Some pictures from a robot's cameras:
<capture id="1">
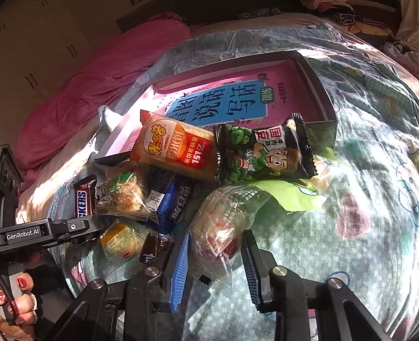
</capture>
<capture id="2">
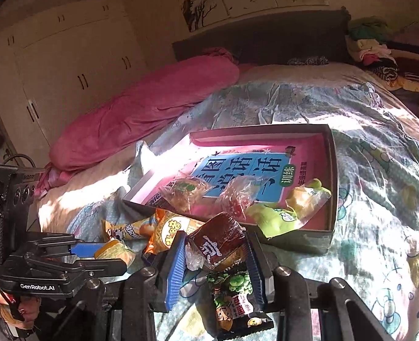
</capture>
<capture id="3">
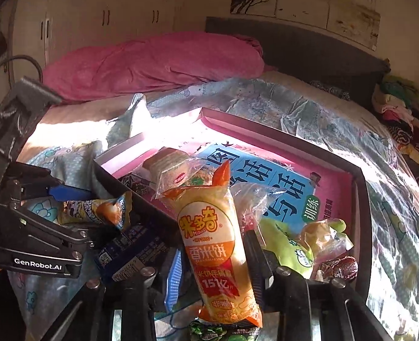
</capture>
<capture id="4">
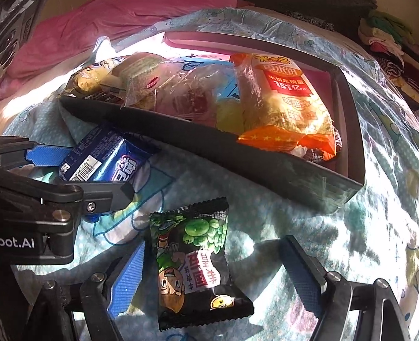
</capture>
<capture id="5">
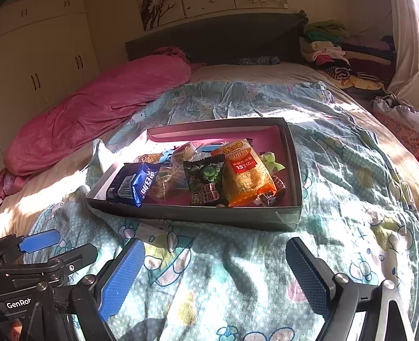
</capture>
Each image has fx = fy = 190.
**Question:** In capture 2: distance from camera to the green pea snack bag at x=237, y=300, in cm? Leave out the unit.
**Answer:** 12.8

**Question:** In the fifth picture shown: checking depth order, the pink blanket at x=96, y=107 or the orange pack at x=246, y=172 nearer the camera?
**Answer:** orange pack

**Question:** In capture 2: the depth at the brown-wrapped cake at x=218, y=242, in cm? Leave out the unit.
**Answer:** 10.9

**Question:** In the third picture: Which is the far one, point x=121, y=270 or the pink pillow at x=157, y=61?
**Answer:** pink pillow at x=157, y=61

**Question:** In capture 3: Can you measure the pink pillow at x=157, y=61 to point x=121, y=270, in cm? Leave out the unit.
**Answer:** 66.5

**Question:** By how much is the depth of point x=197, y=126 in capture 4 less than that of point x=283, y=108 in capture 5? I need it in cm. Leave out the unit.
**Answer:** 37.4

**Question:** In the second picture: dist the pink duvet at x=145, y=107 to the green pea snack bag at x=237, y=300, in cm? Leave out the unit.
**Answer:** 74.9

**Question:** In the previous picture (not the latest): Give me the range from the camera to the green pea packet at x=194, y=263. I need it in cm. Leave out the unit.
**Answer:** 8.0

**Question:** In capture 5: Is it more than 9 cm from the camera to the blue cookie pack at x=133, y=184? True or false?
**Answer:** True.

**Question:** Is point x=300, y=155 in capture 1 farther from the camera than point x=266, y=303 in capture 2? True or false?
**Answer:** True.

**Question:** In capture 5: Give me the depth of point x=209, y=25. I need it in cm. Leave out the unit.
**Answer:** 162.7

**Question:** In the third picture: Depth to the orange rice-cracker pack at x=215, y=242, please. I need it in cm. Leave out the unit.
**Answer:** 9.1

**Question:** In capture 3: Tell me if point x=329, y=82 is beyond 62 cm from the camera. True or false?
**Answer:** True.

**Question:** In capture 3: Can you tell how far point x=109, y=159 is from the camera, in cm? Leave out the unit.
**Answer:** 21.2

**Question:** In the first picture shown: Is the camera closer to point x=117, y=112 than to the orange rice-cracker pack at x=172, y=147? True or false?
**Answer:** False.

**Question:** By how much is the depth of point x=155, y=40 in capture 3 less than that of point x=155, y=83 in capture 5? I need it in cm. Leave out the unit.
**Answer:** 23.8

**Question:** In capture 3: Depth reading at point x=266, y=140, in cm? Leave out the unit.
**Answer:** 30.4

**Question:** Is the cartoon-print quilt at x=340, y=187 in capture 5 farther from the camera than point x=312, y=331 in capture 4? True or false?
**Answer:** True.

